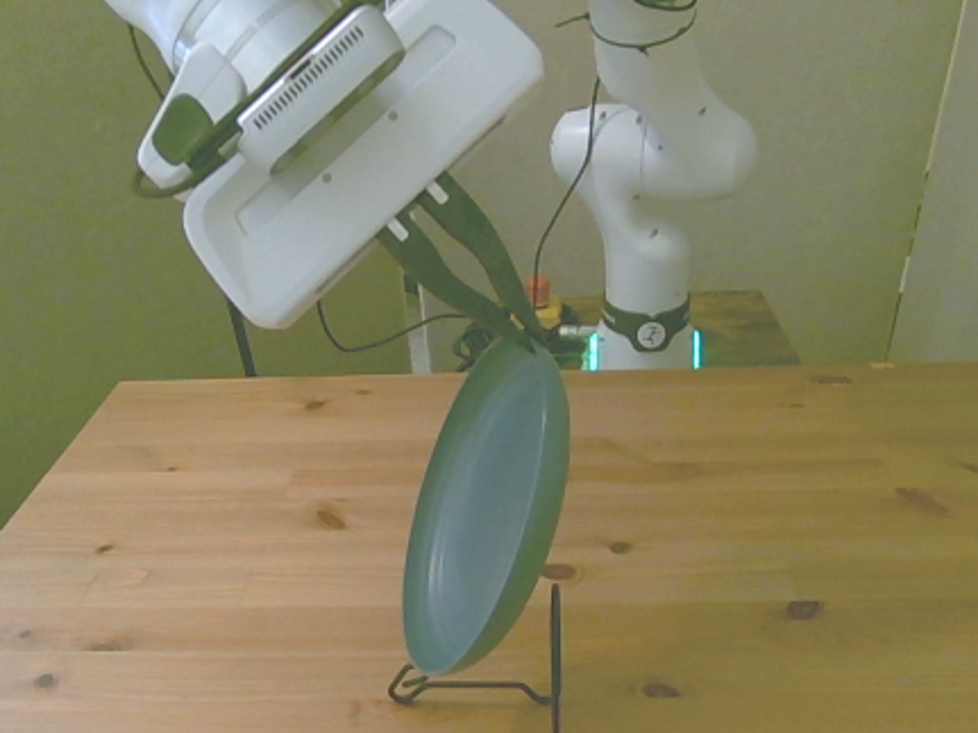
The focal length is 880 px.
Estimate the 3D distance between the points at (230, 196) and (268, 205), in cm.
1.9
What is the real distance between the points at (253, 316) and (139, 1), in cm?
15.6
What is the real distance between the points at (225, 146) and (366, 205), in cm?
7.2
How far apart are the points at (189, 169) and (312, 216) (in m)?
0.061
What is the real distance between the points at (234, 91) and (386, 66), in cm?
7.6
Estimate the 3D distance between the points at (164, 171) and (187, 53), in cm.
5.6
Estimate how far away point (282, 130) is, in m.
0.432
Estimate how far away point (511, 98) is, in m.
0.452
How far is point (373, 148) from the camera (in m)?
0.441
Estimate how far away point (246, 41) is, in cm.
40.9
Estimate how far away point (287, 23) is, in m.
0.411
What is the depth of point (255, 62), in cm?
41.1
